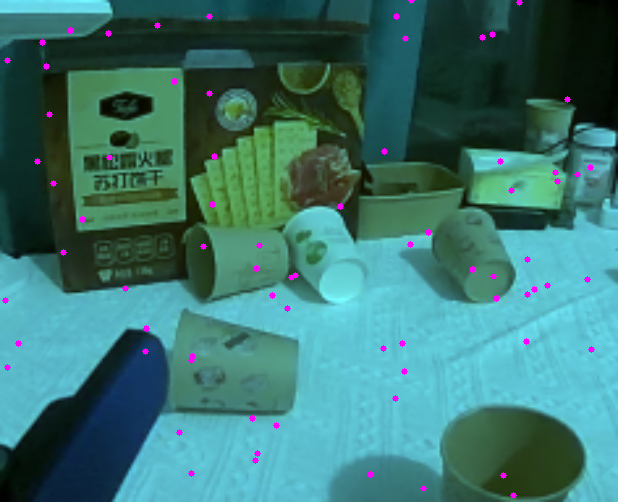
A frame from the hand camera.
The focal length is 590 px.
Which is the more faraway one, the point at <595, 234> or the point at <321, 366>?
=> the point at <595, 234>
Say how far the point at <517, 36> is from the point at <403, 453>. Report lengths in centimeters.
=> 133.0 cm
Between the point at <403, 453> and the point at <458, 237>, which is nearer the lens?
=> the point at <403, 453>
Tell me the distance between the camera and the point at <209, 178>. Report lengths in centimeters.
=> 56.7 cm
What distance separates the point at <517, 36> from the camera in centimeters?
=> 140.1 cm
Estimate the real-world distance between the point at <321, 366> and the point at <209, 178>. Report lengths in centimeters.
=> 21.6 cm
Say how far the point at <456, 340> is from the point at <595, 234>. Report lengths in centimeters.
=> 33.3 cm
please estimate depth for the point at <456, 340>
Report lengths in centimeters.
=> 50.9 cm
